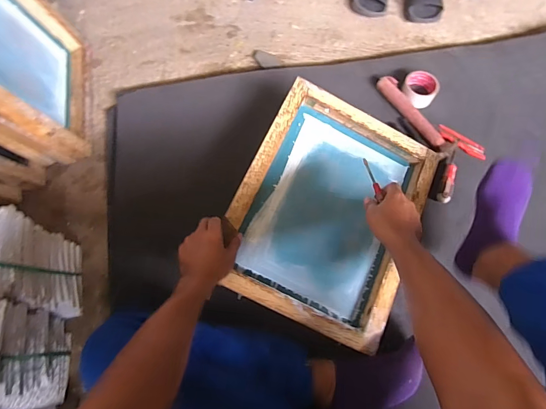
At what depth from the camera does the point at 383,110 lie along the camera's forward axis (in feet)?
2.967

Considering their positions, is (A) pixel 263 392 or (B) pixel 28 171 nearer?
(A) pixel 263 392

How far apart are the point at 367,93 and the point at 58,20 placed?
79.9 centimetres

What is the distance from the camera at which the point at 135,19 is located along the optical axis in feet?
3.422

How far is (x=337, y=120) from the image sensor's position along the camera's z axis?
790 mm

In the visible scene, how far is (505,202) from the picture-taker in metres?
0.644

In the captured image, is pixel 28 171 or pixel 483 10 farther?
pixel 483 10

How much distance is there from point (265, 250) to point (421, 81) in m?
0.617

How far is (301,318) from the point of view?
0.660 m

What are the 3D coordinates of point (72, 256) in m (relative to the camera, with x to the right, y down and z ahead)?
(-0.432, 0.112, 0.756)

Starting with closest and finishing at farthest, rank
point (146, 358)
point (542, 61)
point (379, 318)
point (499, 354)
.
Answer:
point (499, 354)
point (146, 358)
point (379, 318)
point (542, 61)

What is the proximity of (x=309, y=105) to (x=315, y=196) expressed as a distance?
0.677ft

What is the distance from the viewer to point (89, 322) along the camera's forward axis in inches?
28.53

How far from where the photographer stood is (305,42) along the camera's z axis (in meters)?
1.041

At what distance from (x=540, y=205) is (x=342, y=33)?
0.705 m

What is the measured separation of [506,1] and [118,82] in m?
1.193

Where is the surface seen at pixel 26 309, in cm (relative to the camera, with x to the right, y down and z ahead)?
(-42.6, 18.3, 60.7)

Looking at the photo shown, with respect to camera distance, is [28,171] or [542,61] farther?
[542,61]

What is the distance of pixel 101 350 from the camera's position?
0.582 metres

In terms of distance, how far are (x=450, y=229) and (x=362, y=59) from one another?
530 mm

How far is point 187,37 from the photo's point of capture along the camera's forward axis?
1.026 meters

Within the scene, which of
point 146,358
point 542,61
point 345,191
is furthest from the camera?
point 542,61

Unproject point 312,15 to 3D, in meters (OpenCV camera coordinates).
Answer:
(0.121, -0.580, 1.078)
